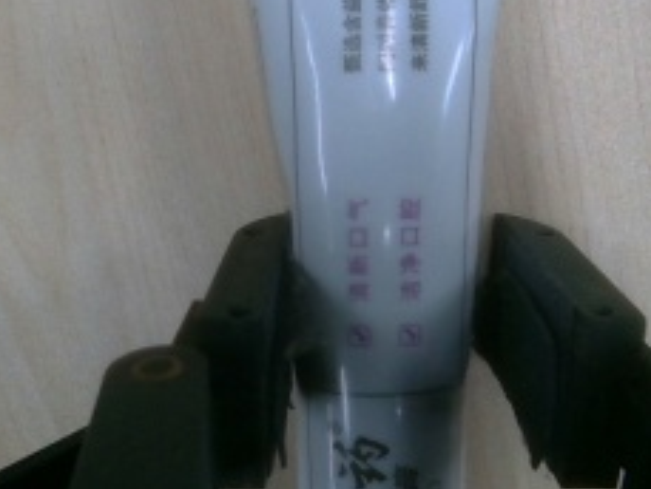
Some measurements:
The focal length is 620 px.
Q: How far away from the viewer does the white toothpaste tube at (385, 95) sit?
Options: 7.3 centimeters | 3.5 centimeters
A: 7.3 centimeters
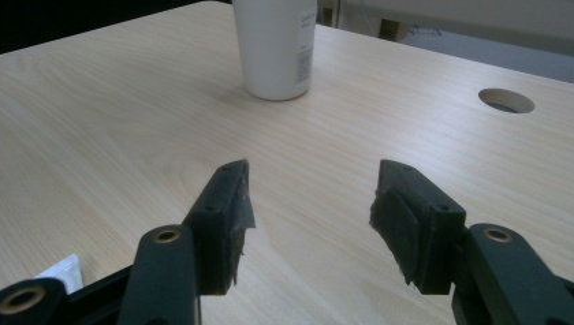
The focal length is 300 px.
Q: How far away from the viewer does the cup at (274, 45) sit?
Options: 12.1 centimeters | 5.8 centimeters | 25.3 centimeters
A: 25.3 centimeters
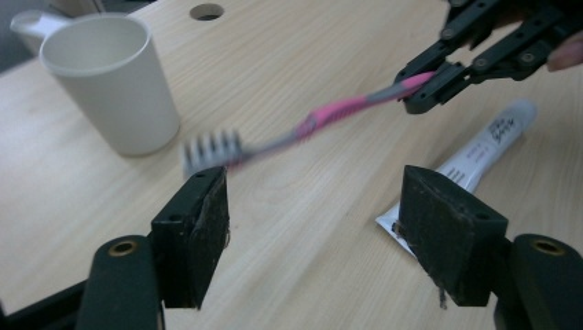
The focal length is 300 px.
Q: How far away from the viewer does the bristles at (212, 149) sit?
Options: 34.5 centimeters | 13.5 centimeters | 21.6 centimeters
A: 13.5 centimeters
